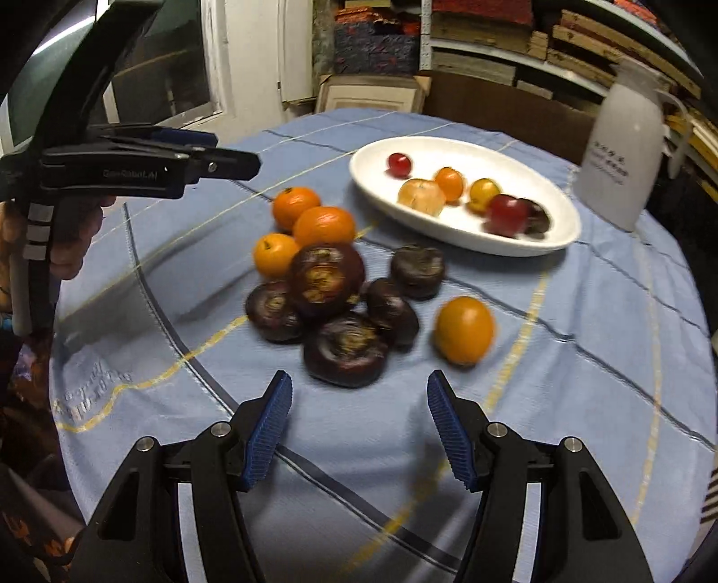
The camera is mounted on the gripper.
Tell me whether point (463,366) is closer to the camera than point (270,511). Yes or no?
No.
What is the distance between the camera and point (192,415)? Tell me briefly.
The camera sees point (192,415) at a depth of 5.0 inches.
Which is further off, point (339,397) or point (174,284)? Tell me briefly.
Of point (339,397) and point (174,284), the more remote from the camera is point (174,284).
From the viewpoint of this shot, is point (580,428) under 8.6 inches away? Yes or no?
Yes.
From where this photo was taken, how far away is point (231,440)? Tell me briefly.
Measured from the camera, point (231,440) is 2.7 inches away.
